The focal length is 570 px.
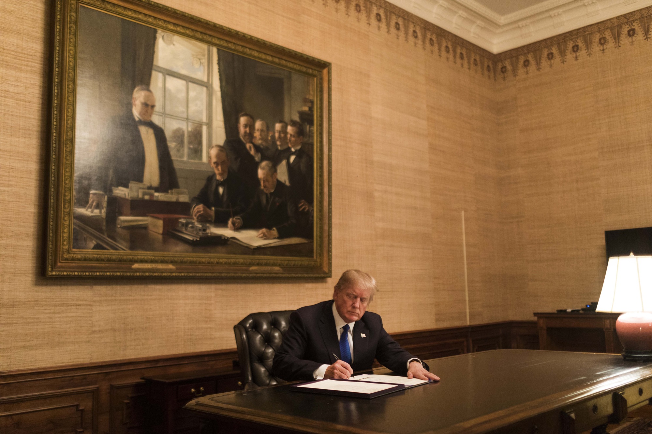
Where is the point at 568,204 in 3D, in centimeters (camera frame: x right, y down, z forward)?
(284, -15, 670)

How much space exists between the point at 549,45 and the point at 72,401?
6420 millimetres

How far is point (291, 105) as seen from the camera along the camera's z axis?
16.1ft

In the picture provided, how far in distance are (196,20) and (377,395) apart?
319 cm

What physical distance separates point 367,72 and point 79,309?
3550 millimetres

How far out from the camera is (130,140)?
3.83 meters

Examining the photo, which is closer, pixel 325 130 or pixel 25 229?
pixel 25 229

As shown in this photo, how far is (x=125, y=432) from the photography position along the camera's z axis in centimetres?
362

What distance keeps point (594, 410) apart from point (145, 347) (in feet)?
8.96

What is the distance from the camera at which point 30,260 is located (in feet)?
11.1

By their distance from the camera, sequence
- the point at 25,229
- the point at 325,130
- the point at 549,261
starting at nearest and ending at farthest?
the point at 25,229 → the point at 325,130 → the point at 549,261

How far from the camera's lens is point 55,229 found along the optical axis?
341 cm

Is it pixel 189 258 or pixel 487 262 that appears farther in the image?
pixel 487 262

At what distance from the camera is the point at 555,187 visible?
6816mm

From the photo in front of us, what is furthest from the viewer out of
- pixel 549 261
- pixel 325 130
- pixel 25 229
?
pixel 549 261

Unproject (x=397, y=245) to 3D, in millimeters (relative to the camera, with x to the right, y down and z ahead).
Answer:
(725, 293, 5766)

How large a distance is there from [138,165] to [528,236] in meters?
4.95

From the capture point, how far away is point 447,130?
662 centimetres

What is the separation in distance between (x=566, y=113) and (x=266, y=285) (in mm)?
4380

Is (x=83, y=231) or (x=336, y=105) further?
(x=336, y=105)

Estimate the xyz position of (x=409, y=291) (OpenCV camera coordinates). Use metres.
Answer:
(0.85, 0.76, 5.81)

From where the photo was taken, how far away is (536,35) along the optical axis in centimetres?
709

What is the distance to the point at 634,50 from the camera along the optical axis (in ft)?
20.7
